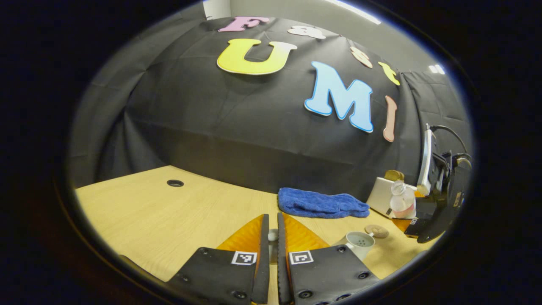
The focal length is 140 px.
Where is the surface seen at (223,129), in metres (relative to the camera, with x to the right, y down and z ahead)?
(-0.181, -0.112, 0.481)

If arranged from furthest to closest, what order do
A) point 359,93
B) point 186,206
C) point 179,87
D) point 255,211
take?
point 359,93 → point 179,87 → point 255,211 → point 186,206

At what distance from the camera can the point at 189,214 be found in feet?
0.741

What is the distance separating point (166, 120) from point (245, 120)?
36.9 cm

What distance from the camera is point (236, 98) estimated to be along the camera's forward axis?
474 millimetres

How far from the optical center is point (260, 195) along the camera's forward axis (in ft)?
1.570

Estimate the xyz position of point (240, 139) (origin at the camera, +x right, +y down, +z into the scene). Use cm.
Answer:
(-11.6, -6.9, 49.3)

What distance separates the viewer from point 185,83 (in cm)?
43.4

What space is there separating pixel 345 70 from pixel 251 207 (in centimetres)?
84.6

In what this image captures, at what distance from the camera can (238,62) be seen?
442 millimetres

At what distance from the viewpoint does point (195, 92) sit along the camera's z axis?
44.6cm

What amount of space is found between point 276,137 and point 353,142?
1.176 feet

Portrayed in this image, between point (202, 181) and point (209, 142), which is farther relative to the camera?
point (209, 142)

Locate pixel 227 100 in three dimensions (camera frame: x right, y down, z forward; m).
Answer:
(-0.172, -0.243, 0.470)

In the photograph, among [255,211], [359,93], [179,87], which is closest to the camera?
[255,211]

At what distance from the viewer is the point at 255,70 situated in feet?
1.492

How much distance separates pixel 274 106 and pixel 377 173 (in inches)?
25.98

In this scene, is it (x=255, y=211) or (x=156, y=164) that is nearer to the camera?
(x=255, y=211)

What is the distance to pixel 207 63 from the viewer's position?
1.427 feet

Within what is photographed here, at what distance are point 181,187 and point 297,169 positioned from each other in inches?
16.94

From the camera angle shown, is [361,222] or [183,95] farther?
[183,95]

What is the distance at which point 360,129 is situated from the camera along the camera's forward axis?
53.2cm

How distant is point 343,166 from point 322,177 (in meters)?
0.116
